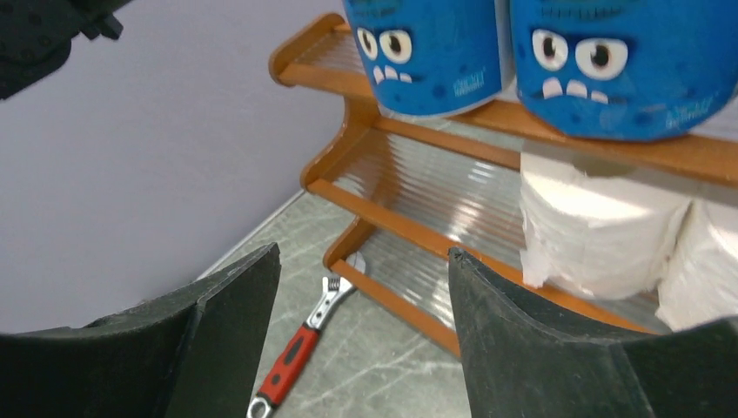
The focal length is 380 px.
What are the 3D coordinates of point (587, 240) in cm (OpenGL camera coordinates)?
(13.1, -2.1, -23.3)

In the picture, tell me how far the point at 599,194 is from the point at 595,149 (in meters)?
0.034

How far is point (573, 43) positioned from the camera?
0.550 feet

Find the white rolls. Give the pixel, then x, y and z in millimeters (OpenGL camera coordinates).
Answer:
(592, 226), at (128, -12, -222)

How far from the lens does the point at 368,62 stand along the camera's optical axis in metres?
0.249

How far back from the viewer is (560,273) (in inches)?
10.75

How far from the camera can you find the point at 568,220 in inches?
9.02

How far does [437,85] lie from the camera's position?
231 millimetres

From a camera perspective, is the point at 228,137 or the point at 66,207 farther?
the point at 228,137

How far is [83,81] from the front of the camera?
486 millimetres

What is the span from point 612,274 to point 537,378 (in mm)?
229

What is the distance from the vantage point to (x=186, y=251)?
0.679 meters

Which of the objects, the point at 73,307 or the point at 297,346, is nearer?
the point at 297,346

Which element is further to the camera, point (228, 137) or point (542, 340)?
point (228, 137)

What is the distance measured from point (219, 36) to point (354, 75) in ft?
1.141

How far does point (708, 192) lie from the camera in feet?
0.640

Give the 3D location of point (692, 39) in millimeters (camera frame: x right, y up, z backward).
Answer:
(124, 66, -146)

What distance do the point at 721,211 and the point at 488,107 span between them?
5.28 inches
